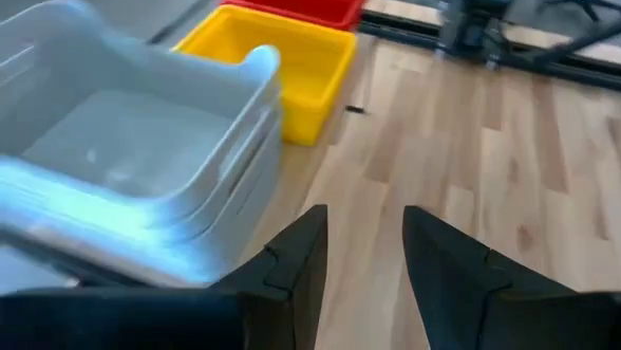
**how far sideways is the grey baskets at (137, 181) from the tool tip
Measure in mm. Reply in plain English.**
189mm left, roughly.

**What advance is still needed to bring the fingertips level with the grey baskets at (137, 181) (mm)? Reply in plain English.**
The grey baskets at (137, 181) is 178mm ahead.

